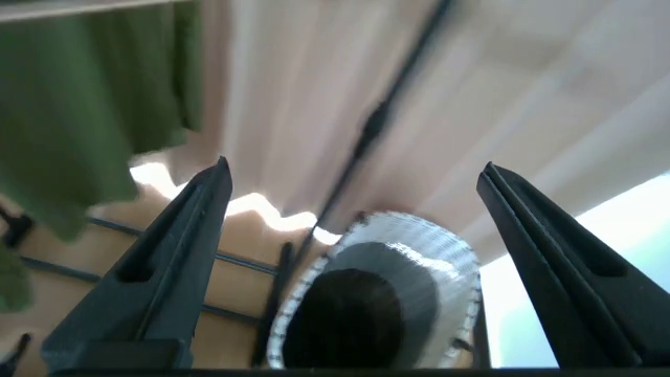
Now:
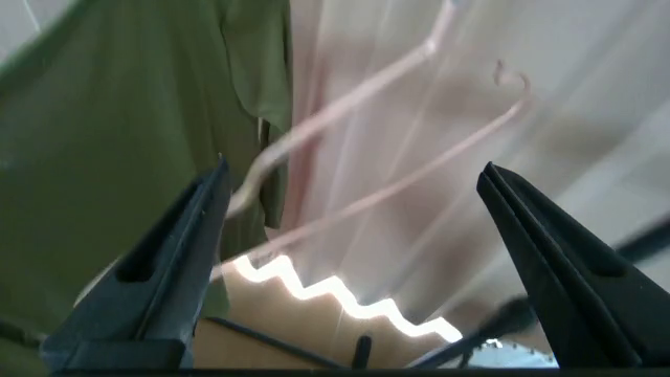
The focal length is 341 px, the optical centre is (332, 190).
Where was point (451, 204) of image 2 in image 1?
[346, 91]
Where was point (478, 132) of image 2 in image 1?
[355, 4]
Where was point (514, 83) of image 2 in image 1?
out of view
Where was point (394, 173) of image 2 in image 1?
[290, 58]
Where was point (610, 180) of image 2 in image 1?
[470, 54]
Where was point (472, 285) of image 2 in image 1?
[379, 185]
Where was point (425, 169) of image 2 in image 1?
[317, 51]
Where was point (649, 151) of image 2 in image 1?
[493, 21]
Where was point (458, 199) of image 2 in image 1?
[351, 85]
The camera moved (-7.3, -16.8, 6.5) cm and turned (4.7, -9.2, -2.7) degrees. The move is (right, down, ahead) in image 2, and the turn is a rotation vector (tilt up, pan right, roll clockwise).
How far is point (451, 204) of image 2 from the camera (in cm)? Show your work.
In image 1: (346, 91)
Lens distortion: small
Without the rotation = (346, 91) rotated by (-4.7, 9.2, 2.7) degrees = (405, 121)
Shift in y = 121 - 204 = -83 px
Pixels from centre = 121 - 190 = -69 px
Depth = (focal length · move down - pixels from centre · move ahead) / shift = (341 · (-16.8) - (-69) · 6.5) / (-83) = (-5728.8 - (-448.5)) / (-83) = -5280.3 / (-83) = 63.6 cm
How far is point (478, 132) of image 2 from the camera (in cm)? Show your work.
In image 1: (355, 4)
Lens distortion: small
Without the rotation = (355, 4) rotated by (-4.7, 9.2, 2.7) degrees = (417, 37)
Shift in y = 37 - 132 = -95 px
Pixels from centre = 37 - 190 = -153 px
Depth = (focal length · move down - pixels from centre · move ahead) / shift = (341 · (-16.8) - (-153) · 6.5) / (-95) = (-5728.8 - (-994.5)) / (-95) = -4734.3 / (-95) = 49.8 cm
